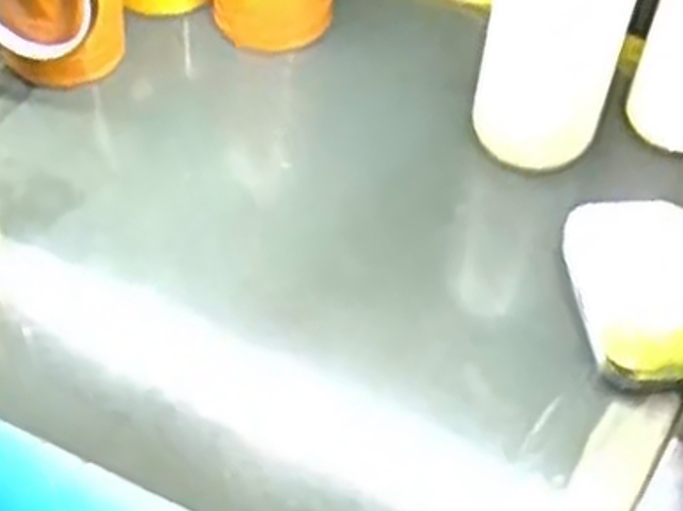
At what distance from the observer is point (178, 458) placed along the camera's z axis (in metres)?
0.620

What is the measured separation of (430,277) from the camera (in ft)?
2.359

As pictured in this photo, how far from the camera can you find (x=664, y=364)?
65.3 cm

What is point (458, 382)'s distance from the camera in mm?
678

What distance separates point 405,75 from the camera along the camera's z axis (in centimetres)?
82.6

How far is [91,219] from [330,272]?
145mm

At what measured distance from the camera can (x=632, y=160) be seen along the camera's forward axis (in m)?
0.767

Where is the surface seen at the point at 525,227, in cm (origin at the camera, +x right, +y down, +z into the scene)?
(10.5, -1.6, 74.8)

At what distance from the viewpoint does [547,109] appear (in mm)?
750

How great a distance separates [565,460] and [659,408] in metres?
0.056

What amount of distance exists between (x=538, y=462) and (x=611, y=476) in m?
0.035

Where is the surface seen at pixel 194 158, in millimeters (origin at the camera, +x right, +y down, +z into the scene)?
(-91, -60, 764)

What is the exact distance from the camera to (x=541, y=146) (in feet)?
2.491

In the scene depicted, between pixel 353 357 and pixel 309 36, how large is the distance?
9.56 inches

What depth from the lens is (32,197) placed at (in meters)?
0.725

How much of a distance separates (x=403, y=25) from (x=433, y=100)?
0.072 metres

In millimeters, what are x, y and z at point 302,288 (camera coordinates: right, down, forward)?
(-23, 19, 718)

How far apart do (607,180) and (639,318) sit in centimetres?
12.5
